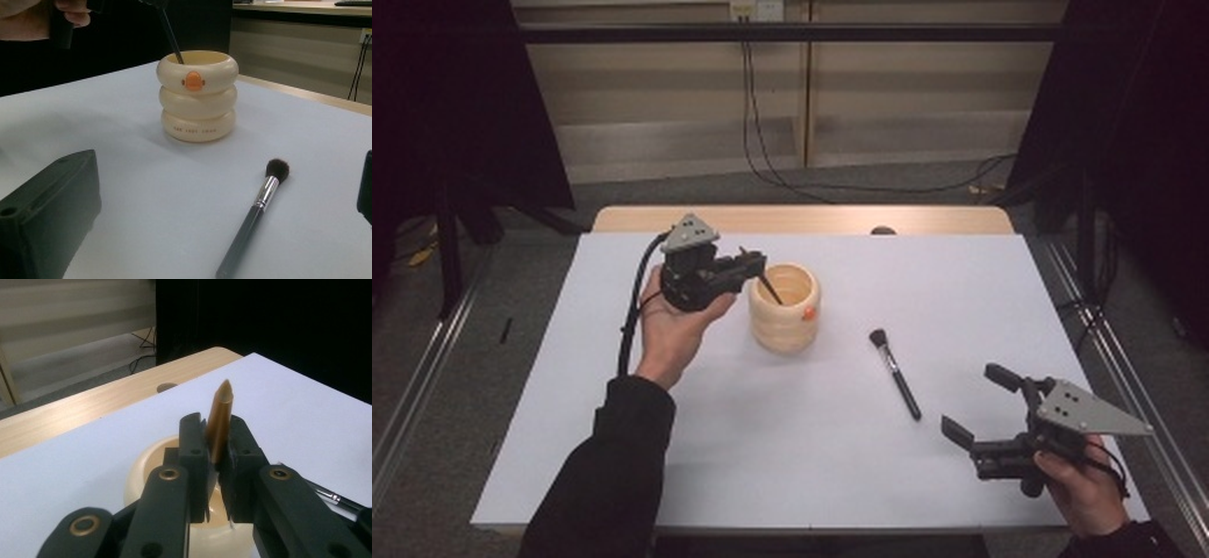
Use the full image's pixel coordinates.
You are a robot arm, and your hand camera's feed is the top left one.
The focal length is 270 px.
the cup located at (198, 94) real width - 10 cm.
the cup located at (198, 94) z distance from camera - 32 cm.
